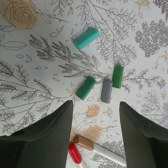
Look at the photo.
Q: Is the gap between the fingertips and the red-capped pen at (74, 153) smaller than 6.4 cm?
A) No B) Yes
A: A) No
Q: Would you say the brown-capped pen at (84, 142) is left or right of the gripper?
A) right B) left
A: B) left
